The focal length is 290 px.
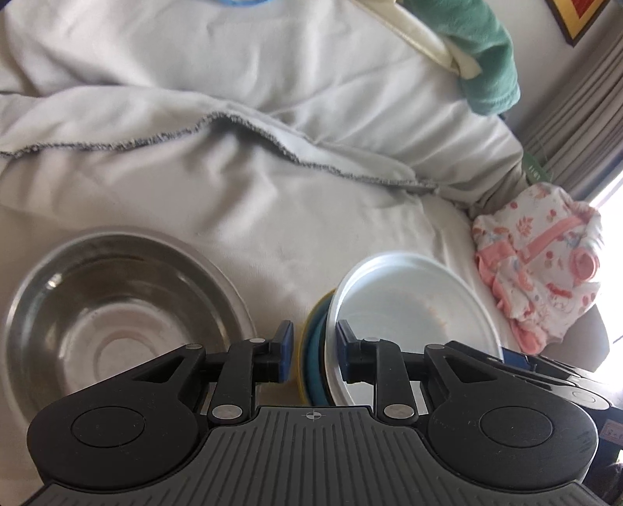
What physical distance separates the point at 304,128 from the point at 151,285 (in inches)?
15.58

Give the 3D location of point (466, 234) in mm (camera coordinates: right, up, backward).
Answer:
(370, 57, -633)

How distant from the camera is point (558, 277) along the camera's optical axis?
51.3 cm

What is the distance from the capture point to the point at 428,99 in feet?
1.59

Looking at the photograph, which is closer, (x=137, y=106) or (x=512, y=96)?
(x=137, y=106)

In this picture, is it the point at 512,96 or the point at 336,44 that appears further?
the point at 512,96

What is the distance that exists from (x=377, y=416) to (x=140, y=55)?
18.66 inches

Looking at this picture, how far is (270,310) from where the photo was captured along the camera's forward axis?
0.863 ft

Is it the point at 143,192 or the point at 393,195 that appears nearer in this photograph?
the point at 143,192

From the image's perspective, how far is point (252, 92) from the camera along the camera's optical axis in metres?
0.40

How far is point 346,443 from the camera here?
5.1cm

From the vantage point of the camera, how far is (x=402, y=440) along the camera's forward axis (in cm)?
5.1

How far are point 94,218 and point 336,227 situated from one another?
0.942 feet

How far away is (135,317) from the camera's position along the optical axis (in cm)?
19.0

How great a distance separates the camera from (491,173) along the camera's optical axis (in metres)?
0.68

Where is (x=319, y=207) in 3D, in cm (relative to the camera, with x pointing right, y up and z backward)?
(0.8, 6.7, -38.5)

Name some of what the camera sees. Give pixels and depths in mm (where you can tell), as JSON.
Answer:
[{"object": "blue plate", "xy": [314, 362]}, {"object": "rumpled grey blanket", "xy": [241, 202], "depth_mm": 314}, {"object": "round stainless-steel bowl", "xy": [117, 311], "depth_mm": 183}]

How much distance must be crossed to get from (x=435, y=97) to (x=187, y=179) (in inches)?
19.19
